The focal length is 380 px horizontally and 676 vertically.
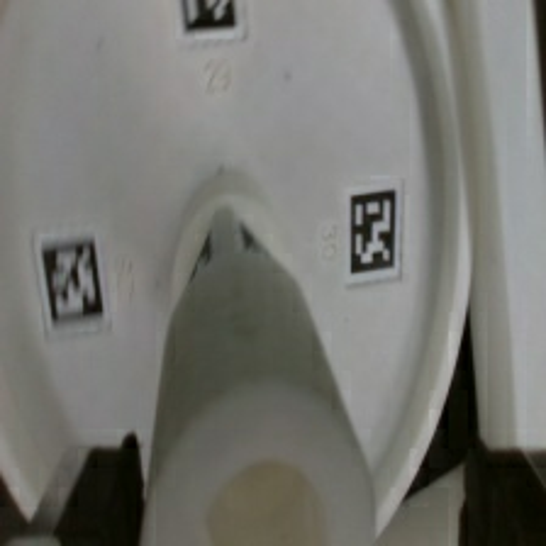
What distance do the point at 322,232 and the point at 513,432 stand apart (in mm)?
97

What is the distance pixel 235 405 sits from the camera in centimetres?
6.3

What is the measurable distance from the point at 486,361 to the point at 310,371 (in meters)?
0.141

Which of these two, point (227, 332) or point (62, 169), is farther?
point (62, 169)

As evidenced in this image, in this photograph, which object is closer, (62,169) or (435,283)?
(62,169)

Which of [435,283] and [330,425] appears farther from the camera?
[435,283]

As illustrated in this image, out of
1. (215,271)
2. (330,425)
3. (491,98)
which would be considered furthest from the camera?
(491,98)

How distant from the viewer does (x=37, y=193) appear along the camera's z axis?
5.84 inches

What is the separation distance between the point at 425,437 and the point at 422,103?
0.085 meters

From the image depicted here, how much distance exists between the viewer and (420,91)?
16.1cm

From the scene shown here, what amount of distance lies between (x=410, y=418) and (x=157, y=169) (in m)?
0.130

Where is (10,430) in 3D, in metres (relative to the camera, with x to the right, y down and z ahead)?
(-0.109, 0.037, 0.158)

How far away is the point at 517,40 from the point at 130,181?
0.148m

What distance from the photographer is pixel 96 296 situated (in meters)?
0.158

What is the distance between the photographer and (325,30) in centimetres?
15.3

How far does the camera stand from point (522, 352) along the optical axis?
0.522ft

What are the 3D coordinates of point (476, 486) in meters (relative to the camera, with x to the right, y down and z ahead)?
(0.040, 0.025, 0.078)

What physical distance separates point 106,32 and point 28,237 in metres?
0.055

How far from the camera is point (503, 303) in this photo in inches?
6.23

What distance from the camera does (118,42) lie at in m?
0.144

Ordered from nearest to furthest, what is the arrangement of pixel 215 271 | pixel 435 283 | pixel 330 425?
pixel 330 425 → pixel 215 271 → pixel 435 283

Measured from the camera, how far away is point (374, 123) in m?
0.162

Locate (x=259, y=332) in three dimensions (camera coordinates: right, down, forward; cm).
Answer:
(-0.3, 0.7, 7.4)
